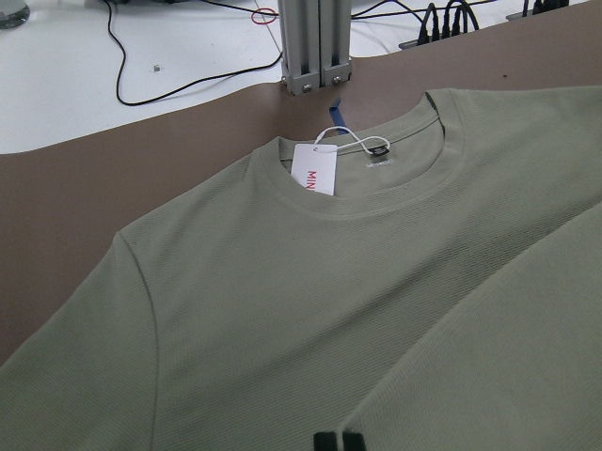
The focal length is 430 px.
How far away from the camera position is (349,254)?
0.35 metres

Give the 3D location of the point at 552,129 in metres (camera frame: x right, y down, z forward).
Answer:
(0.238, -0.090, 0.413)

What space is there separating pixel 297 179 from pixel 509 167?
19.1 centimetres

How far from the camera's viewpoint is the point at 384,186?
0.39 metres

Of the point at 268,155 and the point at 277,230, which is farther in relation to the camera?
the point at 268,155

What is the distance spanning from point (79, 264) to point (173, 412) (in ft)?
0.50

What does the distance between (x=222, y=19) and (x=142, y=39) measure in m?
0.13

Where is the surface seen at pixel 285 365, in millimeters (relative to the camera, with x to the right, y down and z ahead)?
(-12, 100, 309)

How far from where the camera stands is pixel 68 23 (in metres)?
0.72

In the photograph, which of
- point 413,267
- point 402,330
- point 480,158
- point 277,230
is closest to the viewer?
point 402,330

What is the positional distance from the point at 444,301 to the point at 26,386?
12.31 inches

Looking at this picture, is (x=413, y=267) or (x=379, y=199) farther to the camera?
(x=379, y=199)

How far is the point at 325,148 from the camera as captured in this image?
412 millimetres

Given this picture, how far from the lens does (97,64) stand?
0.67 metres

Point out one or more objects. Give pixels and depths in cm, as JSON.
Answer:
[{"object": "aluminium post", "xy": [315, 42], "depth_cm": 40.5}]

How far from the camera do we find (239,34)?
2.254 ft

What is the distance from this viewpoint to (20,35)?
71.4cm

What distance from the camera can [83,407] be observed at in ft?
0.99
